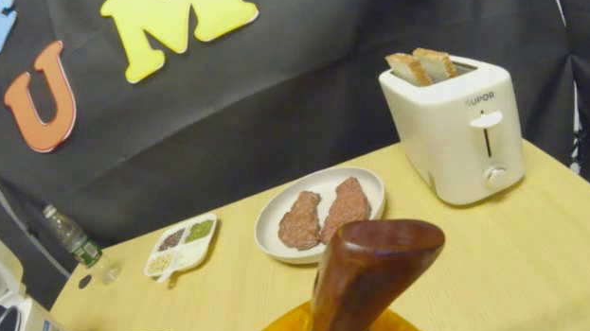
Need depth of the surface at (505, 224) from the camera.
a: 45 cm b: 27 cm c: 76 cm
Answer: b
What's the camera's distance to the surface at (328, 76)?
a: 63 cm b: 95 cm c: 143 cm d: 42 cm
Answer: a
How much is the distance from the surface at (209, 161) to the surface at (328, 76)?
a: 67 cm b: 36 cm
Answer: b
